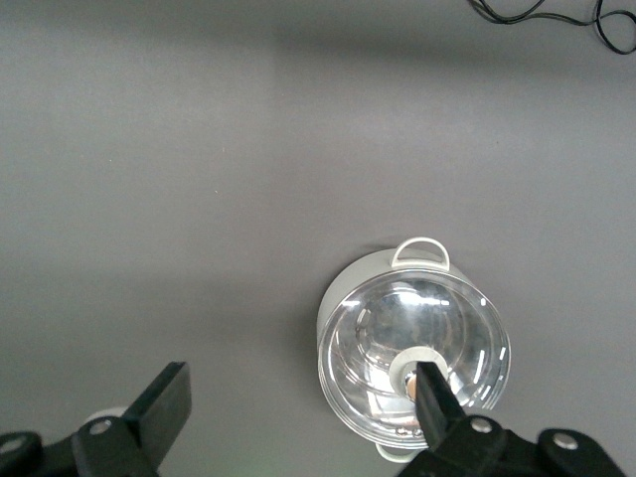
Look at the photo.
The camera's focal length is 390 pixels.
How far does the camera sit from the surface at 592,222? Give it in meters.
=> 0.58 m
What depth does the camera see the surface at 599,356 at? Give it in meters.
=> 0.61 m
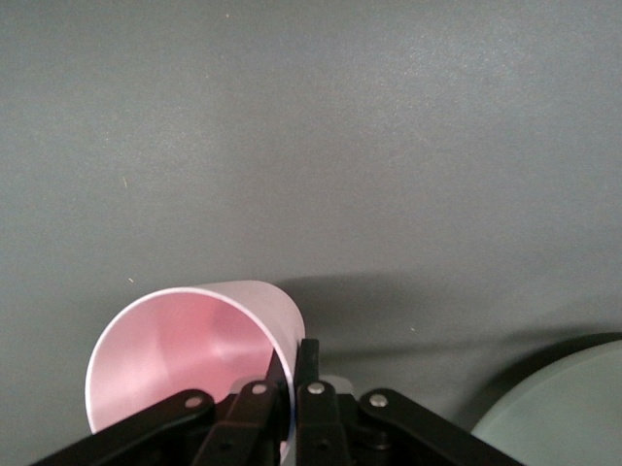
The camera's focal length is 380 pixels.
How far does the camera sit from the surface at 75,116? Give it in meters.
=> 0.23 m
What depth does the camera see the surface at 462,286 at? Give it in meters.
=> 0.22 m
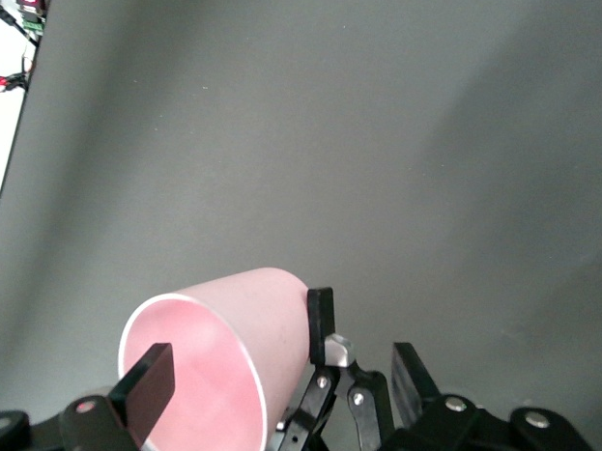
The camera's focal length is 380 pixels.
How far does the camera sit from the surface at 408,86? Give it in meters.
=> 0.48 m
What depth does the camera see the surface at 49,77 at? Give it in meters.
=> 0.56 m
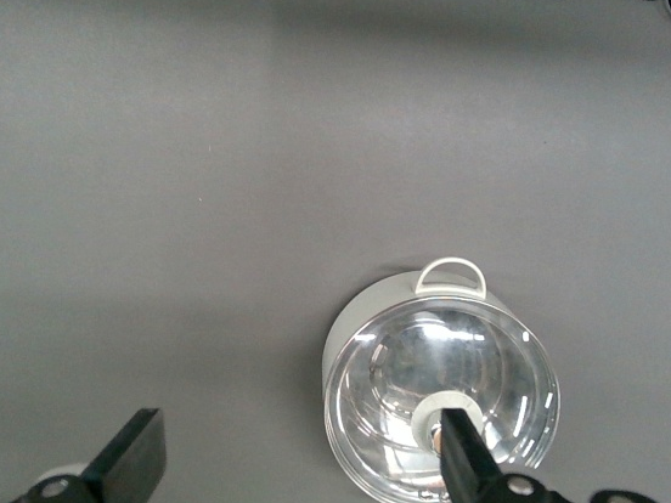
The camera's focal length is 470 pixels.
How far does the camera sit from the surface at 430,92? Give it in meters.
=> 0.56 m
What depth does the camera see the surface at 640,247 at? Give it in meters.
=> 0.59 m
